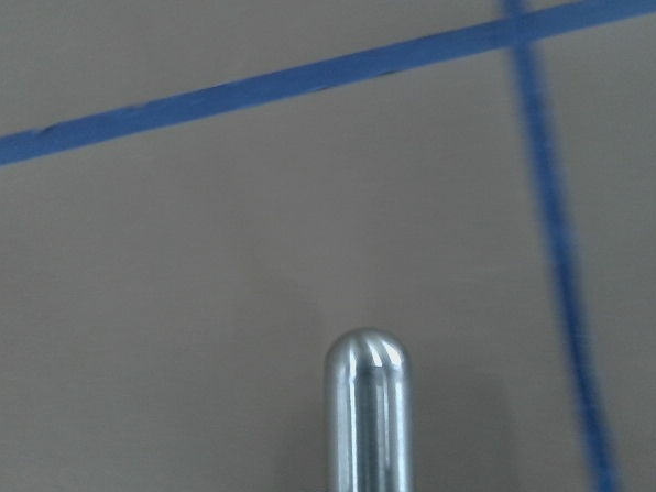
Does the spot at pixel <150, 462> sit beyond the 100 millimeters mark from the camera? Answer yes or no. Yes.
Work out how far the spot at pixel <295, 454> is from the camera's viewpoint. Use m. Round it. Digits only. 0.19
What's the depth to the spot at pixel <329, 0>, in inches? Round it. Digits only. 8
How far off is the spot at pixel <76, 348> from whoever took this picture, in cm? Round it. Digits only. 19
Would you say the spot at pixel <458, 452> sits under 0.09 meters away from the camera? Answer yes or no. No.
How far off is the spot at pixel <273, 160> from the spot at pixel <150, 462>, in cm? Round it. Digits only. 12
